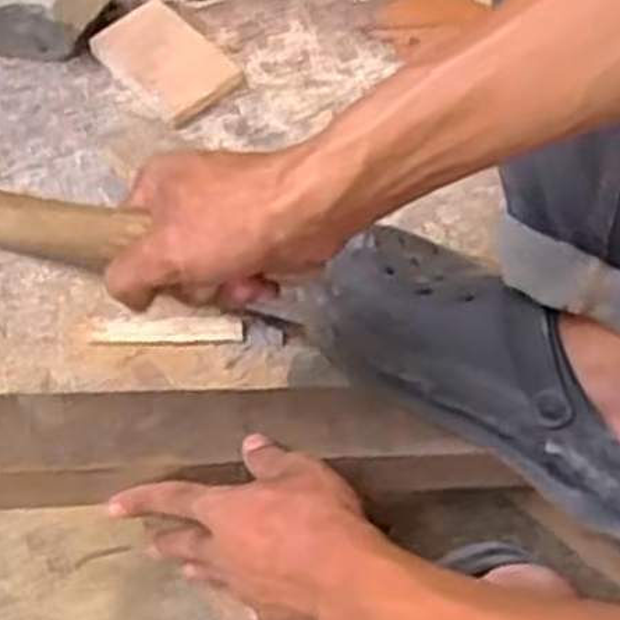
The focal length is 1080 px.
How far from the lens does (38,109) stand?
908mm

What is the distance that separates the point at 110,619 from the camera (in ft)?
2.297

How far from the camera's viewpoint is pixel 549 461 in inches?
24.27

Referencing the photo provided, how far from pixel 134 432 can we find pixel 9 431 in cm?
6.9

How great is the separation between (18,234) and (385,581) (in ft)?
0.744

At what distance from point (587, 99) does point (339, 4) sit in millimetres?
587

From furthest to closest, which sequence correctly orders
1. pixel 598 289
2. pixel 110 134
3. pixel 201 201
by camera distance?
pixel 110 134 → pixel 598 289 → pixel 201 201

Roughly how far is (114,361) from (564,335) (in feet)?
1.131

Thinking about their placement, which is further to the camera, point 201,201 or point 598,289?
point 598,289

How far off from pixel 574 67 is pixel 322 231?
0.418 feet

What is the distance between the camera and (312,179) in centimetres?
46.3

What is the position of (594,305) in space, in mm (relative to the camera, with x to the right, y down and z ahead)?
(146, -2, 564)

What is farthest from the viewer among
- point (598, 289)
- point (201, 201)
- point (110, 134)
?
point (110, 134)

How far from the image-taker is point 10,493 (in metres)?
0.576

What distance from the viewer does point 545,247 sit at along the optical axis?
57.9 cm

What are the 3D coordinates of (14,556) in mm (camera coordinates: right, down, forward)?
(-201, 168, 718)

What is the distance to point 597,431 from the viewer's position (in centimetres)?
59.9

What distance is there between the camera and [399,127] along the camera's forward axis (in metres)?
0.453

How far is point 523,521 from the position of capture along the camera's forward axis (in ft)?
2.488

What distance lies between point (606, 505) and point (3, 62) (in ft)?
2.015

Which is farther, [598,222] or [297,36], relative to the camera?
[297,36]

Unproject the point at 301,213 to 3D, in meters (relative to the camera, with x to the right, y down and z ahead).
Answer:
(-0.004, -0.042, 0.471)
